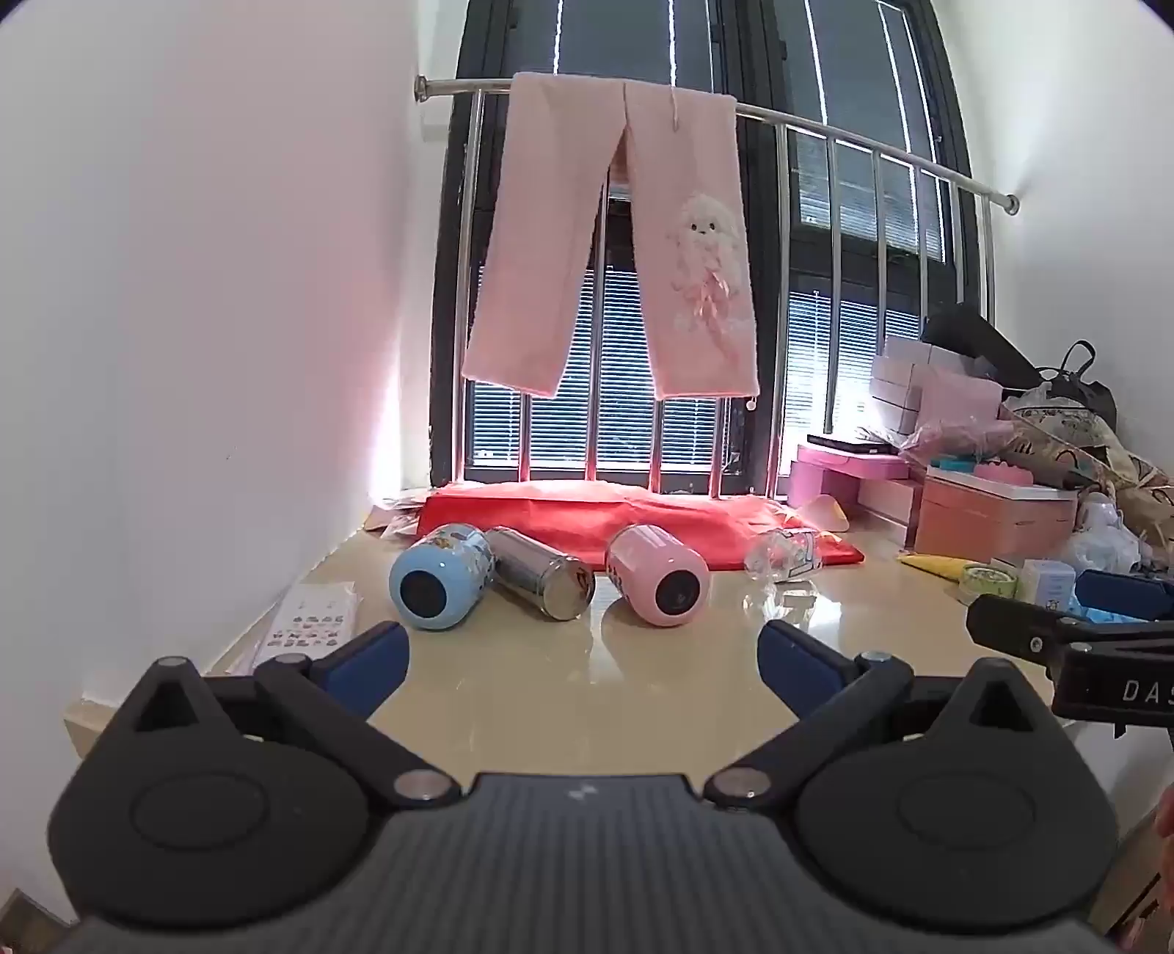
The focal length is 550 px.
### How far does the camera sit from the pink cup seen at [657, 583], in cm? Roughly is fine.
~51 cm

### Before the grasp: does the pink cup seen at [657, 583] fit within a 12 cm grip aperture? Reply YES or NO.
YES

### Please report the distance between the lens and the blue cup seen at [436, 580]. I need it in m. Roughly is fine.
~0.47 m

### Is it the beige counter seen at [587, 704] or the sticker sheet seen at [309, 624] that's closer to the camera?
the beige counter

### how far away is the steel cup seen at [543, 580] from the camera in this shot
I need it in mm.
~517 mm

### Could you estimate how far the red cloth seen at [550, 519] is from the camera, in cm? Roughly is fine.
~81 cm

